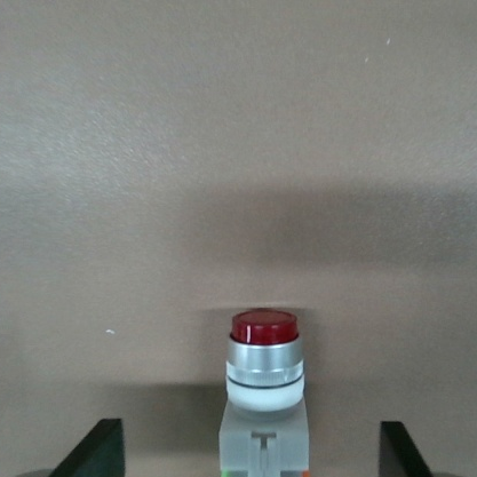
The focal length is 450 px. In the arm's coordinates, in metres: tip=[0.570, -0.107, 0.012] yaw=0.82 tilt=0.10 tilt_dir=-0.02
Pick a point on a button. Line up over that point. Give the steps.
Button: at (264, 400)
Spot straight below the gripper: (251, 447)
Gap right in the picture: about 0.005 m
Gap up in the picture: about 0.022 m
Picture right, in the arm's axes = (cos(yaw), sin(yaw)) = (cos(0.82), sin(0.82)) = (0.682, 0.731)
Picture up, in the arm's axes = (-sin(yaw), cos(yaw)) = (-0.731, 0.682)
Move = gap right * picture right + gap up * picture up = 0.005 * (0.682, 0.731) + 0.022 * (-0.731, 0.682) = (-0.013, 0.019) m
Goal = tip + move = (0.570, -0.107) + (-0.013, 0.019) = (0.557, -0.088) m
Length of the move = sqrt((-0.013)^2 + 0.019^2) = 0.023 m
Lined up to begin with (within 0.02 m)? 0.023 >= 0.02, so no
